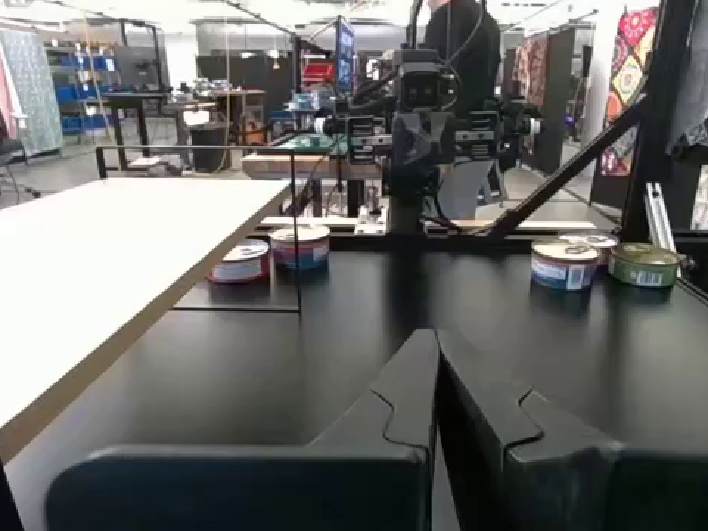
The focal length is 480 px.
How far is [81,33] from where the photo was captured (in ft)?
14.82

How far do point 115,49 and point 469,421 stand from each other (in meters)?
5.27

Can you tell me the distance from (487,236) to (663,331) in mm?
315

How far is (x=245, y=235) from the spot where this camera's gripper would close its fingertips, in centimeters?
27.6

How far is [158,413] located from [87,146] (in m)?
5.36

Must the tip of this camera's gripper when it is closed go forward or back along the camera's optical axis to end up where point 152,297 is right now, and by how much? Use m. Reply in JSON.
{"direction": "forward", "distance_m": 0.116}

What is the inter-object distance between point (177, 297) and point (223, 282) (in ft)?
1.31

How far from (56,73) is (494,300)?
5.28 metres

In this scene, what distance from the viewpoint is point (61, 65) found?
4.58 meters

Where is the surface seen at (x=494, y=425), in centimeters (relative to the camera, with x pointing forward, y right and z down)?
(6.3, 1.9, 2.2)

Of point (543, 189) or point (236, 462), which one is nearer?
point (236, 462)

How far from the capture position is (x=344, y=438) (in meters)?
0.06

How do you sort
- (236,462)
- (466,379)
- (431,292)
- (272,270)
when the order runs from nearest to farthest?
(236,462) < (466,379) < (431,292) < (272,270)

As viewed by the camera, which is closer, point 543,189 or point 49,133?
point 543,189

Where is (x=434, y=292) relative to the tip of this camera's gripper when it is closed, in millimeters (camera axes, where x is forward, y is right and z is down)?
(484, 82, 14)

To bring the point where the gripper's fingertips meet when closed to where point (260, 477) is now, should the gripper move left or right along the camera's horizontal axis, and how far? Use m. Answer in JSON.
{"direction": "left", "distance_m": 0.026}

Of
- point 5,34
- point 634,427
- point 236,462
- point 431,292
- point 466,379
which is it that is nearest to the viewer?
point 236,462

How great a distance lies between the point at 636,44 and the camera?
12.377 ft

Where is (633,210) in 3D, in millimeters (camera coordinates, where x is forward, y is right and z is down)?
(708, 436, -87)

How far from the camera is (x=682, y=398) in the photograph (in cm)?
37.1

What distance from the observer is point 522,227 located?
0.79 m

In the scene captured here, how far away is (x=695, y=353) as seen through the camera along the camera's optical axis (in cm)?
43.5

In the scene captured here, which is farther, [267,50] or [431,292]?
[267,50]

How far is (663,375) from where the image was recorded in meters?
0.40

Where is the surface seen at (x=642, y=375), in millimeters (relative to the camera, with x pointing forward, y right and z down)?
(405, 259, 99)

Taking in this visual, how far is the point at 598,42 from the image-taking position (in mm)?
4251

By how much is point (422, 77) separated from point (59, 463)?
20.19 inches
